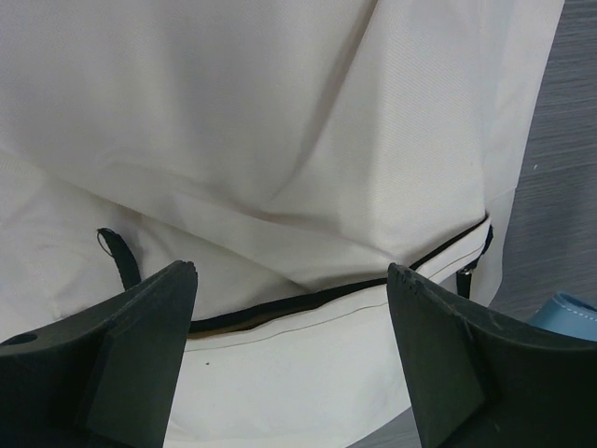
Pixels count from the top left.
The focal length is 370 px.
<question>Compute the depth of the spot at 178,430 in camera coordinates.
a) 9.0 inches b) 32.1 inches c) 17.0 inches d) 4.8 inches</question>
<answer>a</answer>
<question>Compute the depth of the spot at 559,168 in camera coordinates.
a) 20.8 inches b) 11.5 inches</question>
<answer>b</answer>
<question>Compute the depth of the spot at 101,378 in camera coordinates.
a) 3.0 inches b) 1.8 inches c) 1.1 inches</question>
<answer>a</answer>
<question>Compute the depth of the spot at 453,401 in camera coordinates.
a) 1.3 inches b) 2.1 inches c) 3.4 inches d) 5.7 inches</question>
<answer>c</answer>
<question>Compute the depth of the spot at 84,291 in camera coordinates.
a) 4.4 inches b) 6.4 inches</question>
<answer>b</answer>
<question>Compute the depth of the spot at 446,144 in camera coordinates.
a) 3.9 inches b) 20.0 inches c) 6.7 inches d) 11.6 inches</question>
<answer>c</answer>
